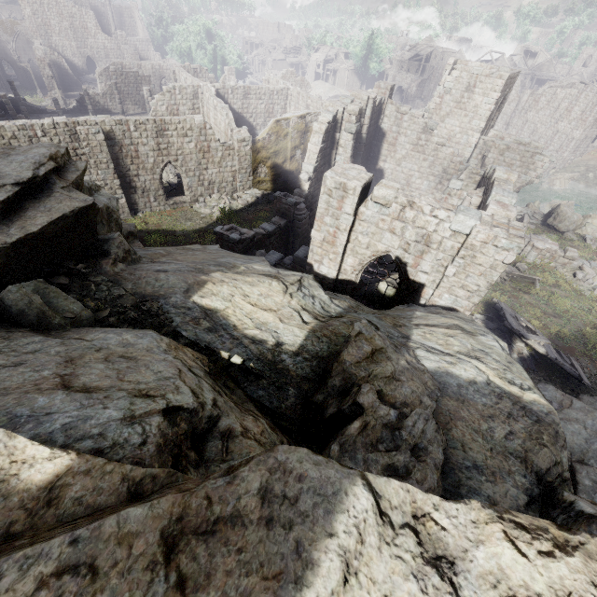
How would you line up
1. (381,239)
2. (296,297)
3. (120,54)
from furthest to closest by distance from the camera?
(120,54), (381,239), (296,297)

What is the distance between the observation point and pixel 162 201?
77.7ft

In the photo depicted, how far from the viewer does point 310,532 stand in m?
1.53

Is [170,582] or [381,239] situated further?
[381,239]

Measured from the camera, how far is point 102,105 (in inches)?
1588

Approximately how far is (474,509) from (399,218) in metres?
8.72

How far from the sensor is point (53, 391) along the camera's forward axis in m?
2.79

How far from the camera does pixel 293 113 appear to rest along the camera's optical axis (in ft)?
80.9

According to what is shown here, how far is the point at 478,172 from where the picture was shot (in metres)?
16.1

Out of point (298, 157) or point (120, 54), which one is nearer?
point (298, 157)

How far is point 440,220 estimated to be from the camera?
29.1 ft

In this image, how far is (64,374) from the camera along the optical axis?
10.0 ft

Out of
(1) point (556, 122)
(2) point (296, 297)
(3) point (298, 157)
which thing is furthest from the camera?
(1) point (556, 122)

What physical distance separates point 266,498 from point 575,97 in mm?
60993

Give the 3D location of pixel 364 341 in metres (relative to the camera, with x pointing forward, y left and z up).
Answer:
(4.39, -0.97, -0.64)

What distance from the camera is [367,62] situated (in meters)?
77.9

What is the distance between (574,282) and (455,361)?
67.5 feet

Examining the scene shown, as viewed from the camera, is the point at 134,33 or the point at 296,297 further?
the point at 134,33

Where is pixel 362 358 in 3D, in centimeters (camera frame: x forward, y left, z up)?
(416, -89, -84)

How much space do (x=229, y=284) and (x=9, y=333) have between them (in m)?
3.25

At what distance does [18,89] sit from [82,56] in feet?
43.5

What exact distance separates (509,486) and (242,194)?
26.3 metres

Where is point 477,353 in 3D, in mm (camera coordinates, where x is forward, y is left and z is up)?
(5578, -3338, -1020)
